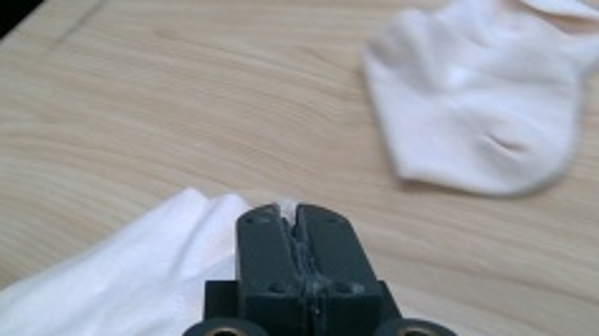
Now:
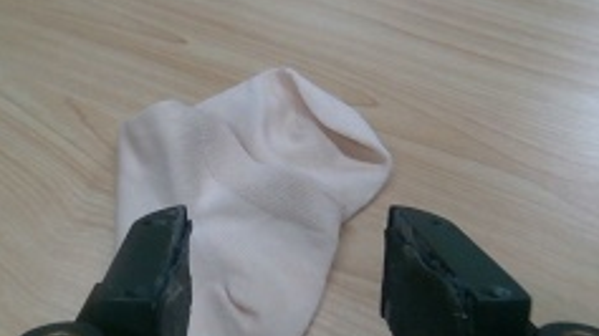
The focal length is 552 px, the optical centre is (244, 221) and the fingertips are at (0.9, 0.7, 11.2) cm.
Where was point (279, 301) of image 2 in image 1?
[541, 138]
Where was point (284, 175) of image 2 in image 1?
[519, 51]
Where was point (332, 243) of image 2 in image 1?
[577, 92]
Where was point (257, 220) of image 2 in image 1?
[504, 87]
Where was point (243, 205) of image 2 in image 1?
[488, 79]
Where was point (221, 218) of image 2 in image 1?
[472, 90]
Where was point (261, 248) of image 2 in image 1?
[513, 106]
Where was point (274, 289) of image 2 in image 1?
[533, 131]
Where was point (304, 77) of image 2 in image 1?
out of view
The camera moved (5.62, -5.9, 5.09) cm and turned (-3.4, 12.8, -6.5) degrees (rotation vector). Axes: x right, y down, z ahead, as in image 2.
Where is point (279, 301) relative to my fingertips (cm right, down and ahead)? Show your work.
Same point in image 1: (541, 138)
Lens distortion: small
Without the rotation = (541, 138) rotated by (3.4, -12.8, 6.5) degrees = (407, 138)
Shift in y = 138 - 301 = -163 px
Pixels from centre = 138 - 221 = -83 px
Depth = (focal length * move down - pixels from centre * move ahead) / shift = (552 * (-5.9) - (-83) * 5.09) / (-163) = (-3256.8 - (-422.47)) / (-163) = -2834.33 / (-163) = 17.4 cm
Right of the camera = (x - centre x) * depth / focal length = (279 - 244) * 17.4 / 552 = 1.1 cm
Down from the camera = (y - centre y) * depth / focal length = (301 - 221) * 17.4 / 552 = 2.5 cm
Offset = (right, down, depth) - fingertips = (1.1, 2.5, 17.4) - (0.9, 0.7, 11.2) = (0.2, 1.8, 6.2) cm
If I closed now, would that point be between the fingertips? no
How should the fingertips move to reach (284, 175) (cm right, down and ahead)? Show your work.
Same point in image 1: (519, 51)
Lens distortion: small
Without the rotation = (519, 51) rotated by (3.4, -12.8, 6.5) degrees = (399, 54)
Shift in y = 54 - 175 = -121 px
Pixels from centre = 54 - 221 = -167 px
Depth = (focal length * move down - pixels from centre * move ahead) / shift = (552 * (-5.9) - (-167) * 5.09) / (-121) = (-3256.8 - (-850.03)) / (-121) = -2406.77 / (-121) = 19.9 cm
Right of the camera = (x - centre x) * depth / focal length = (284 - 244) * 19.9 / 552 = 1.4 cm
Down from the camera = (y - centre y) * depth / focal length = (175 - 221) * 19.9 / 552 = -1.7 cm
Offset = (right, down, depth) - fingertips = (1.4, -1.7, 19.9) - (0.9, 0.7, 11.2) = (0.5, -2.4, 8.7) cm
If I closed now, would that point be between the fingertips? no
